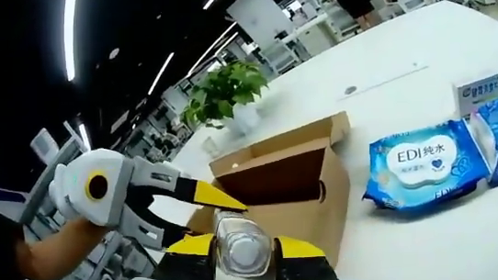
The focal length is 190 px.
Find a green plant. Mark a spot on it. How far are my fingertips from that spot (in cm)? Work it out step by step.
Where the fingertips would meet: pixel (260, 225), depth ≈ 12.8 cm
Green plant: pixel (236, 84), depth ≈ 72.2 cm
Forward = object depth − fingertip depth = 72.2 − 12.8 = 59.4 cm
Right of the fingertips ≈ -4.1 cm
Down from the fingertips ≈ -29.4 cm
Distance = √(forward² + right² + down²) = √(59.4² + (-4.1)² + (-29.4)²) = 66.4 cm
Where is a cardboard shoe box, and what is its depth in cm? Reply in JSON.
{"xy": [291, 178], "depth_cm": 32.9}
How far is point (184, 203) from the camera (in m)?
0.74
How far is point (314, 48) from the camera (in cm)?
271.4
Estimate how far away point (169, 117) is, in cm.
588.4
